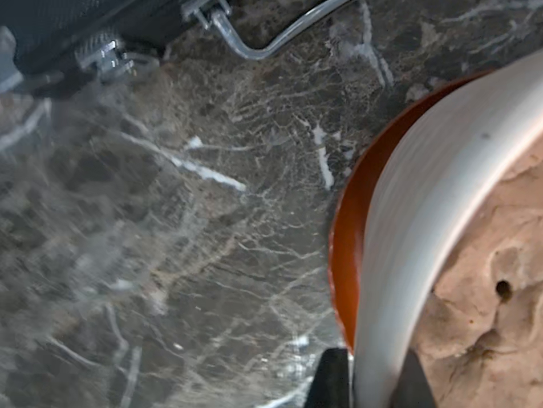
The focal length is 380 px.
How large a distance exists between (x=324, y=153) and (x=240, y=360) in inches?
5.57

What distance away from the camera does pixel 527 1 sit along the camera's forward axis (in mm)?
197

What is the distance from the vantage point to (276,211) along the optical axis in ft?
0.85

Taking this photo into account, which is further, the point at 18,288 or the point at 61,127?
the point at 18,288

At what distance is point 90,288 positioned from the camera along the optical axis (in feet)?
0.98

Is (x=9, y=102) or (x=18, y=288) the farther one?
(x=18, y=288)

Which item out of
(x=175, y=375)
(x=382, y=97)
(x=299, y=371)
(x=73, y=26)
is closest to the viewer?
(x=73, y=26)

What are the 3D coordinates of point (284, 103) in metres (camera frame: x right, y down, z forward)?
(0.009, -0.061, 0.246)

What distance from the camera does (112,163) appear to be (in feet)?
0.92

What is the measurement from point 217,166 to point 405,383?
0.666ft

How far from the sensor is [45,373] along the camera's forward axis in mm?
317

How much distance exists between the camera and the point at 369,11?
8.76 inches

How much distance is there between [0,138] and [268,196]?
174 millimetres

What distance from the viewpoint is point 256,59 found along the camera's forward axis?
0.24 metres

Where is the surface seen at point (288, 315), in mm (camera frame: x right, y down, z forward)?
(15, 67, 272)

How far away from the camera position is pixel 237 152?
0.26m

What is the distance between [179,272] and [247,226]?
0.173 feet

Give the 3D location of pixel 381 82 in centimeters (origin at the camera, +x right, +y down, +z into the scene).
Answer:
(6.9, -7.2, 22.9)

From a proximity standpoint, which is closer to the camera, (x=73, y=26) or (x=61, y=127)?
(x=73, y=26)

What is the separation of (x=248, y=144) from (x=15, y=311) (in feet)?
0.61

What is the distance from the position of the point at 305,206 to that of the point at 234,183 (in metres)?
0.05

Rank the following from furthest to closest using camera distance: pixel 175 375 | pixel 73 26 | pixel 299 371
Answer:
1. pixel 175 375
2. pixel 299 371
3. pixel 73 26

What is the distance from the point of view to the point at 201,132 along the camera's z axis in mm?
263
